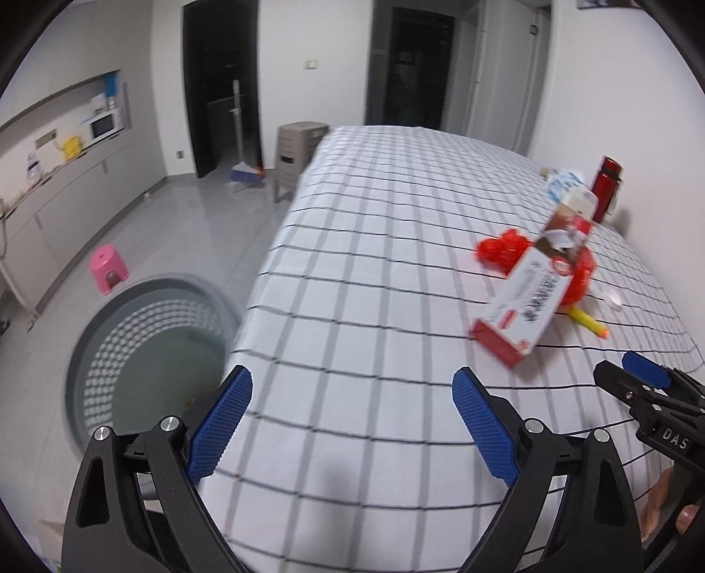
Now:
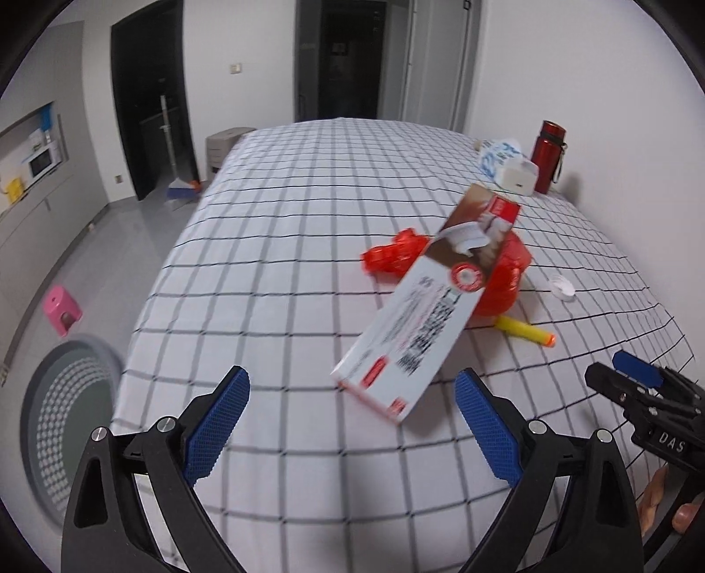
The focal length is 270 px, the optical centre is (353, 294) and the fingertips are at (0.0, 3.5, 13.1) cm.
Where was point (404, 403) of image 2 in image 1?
[527, 342]
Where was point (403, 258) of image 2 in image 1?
[511, 249]
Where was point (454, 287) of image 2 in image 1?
[553, 271]
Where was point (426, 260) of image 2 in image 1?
[535, 250]
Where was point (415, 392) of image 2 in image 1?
[533, 337]
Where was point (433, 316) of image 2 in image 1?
[542, 287]
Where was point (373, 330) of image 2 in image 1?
[504, 292]
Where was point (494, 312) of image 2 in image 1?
[570, 301]
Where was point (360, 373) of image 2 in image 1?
[497, 319]
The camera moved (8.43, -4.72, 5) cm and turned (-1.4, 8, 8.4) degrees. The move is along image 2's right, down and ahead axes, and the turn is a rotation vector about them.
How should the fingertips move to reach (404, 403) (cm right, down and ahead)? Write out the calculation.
In image 1: (527, 342)
Lens distortion: significant, but it mostly cancels in the depth
Corrected for the turn = (527, 342) rotated by (1.4, -8, -8.4) degrees = (482, 311)
Parallax in y = 311 - 403 = -92 px
Pixels from centre = 311 - 294 = 17 px
Depth = (focal length × move down - pixels from centre × move ahead) / parallax = (270 × (-4.72) - 17 × 5) / (-92) = (-1274.4 - 85) / (-92) = -1359.4 / (-92) = 14.8 cm
Right of the camera ≈ 3.0 cm
Down from the camera ≈ 6.4 cm
From the fingertips = (right, down, depth) - fingertips = (3.0, 6.4, 14.8) - (0.0, 3.5, 13.1) = (3.0, 2.9, 1.7) cm
If I closed now, would that point be between the fingertips? no
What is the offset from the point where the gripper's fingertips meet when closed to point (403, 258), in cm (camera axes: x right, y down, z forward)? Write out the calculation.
In image 1: (511, 249)
Lens distortion: too large to triangulate
Depth by eye ≈ 23.3 cm
Right of the camera = (x - centre x) × depth / focal length = (403 - 353) × 23.3 / 270 = 4.3 cm
Down from the camera = (y - centre y) × depth / focal length = (258 - 294) × 23.3 / 270 = -3.1 cm
From the fingertips = (right, down, depth) - fingertips = (4.3, -3.1, 23.3) - (0.0, 3.5, 13.1) = (4.3, -6.6, 10.2) cm
If I closed now, would that point be between the fingertips? no
